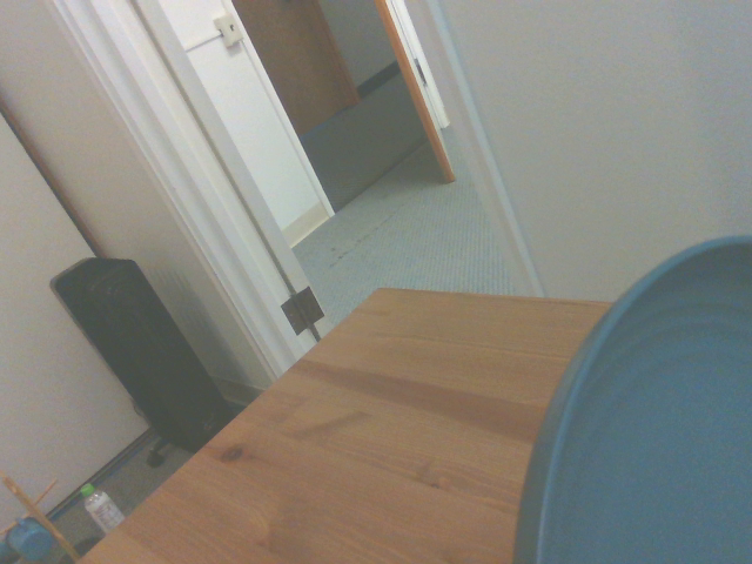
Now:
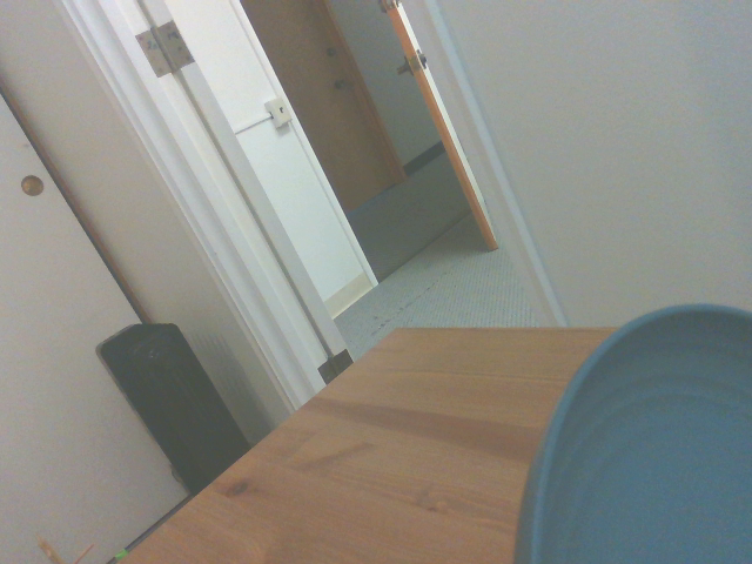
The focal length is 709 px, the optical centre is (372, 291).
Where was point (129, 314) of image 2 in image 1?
[82, 246]
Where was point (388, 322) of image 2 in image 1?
[345, 253]
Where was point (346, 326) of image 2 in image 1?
[303, 257]
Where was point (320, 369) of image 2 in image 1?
[283, 306]
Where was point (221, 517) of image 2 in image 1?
[219, 484]
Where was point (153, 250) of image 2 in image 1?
[106, 183]
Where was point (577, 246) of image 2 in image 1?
[551, 199]
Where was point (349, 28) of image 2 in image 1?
out of view
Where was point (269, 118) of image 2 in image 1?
[219, 36]
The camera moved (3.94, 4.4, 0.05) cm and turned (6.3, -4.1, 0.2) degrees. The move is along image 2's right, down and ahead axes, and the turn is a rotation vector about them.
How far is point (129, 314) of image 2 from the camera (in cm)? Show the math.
In image 1: (82, 246)
Lens distortion: small
Without the rotation = (82, 246) rotated by (-6.3, 4.1, -0.2) degrees = (140, 325)
Shift in x = 140 − 129 = 11 px
Pixels from centre = 140 − 372 = -232 px
Depth = (focal length × move right − pixels from centre × move ahead) / shift = (709 × 3.94 − (-232) × 0.05) / 11 = (2793.46 − (-11.6)) / 11 = 2805.06 / 11 = 255.0 cm
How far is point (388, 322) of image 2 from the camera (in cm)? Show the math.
In image 1: (345, 253)
Lens distortion: small
Without the rotation = (345, 253) rotated by (-6.3, 4.1, -0.2) degrees = (396, 331)
Shift in y = 331 − 322 = 9 px, too small to triangulate
Depth ≈ 355.0 cm
